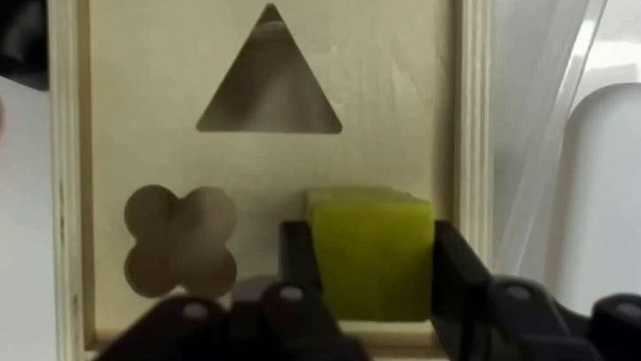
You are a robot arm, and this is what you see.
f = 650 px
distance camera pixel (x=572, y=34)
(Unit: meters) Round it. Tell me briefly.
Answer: Approximately 0.35 metres.
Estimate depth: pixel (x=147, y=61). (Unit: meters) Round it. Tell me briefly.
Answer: 0.22 metres, roughly.
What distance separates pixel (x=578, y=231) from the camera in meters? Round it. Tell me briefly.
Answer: 0.23 metres or so.
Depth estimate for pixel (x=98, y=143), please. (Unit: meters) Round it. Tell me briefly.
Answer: Roughly 0.22 metres from the viewpoint.
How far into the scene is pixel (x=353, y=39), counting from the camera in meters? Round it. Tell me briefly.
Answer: Approximately 0.22 metres.
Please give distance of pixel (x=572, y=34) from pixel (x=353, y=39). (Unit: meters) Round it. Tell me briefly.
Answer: Around 0.18 metres.
